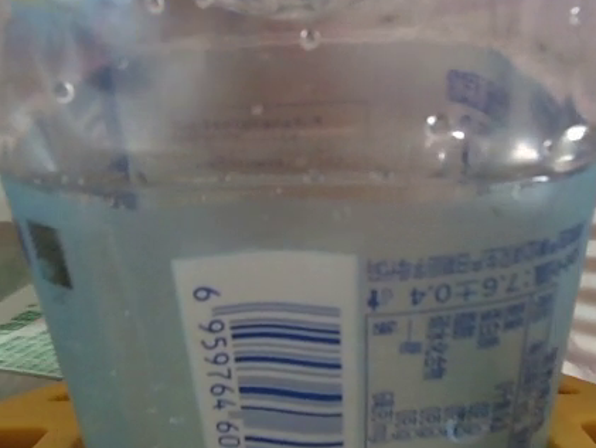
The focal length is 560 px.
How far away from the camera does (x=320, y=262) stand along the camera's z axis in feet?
0.17

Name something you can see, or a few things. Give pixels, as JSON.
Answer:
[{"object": "clear bottle", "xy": [306, 197]}]

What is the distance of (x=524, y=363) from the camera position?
0.06 m

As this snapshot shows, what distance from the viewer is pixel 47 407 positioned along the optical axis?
77mm

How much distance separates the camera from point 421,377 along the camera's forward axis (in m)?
0.06

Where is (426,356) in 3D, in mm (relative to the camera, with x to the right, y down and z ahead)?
(12, 13, 55)

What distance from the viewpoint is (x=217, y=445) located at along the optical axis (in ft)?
0.19

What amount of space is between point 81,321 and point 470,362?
0.04m

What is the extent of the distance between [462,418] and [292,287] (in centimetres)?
2.3

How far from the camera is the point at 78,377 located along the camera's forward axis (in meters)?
0.06

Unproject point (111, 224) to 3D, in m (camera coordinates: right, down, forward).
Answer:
(-0.017, 0.000, 0.050)

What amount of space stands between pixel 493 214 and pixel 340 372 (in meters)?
0.02

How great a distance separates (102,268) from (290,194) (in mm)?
19

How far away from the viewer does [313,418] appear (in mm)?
56

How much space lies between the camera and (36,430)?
0.07 m
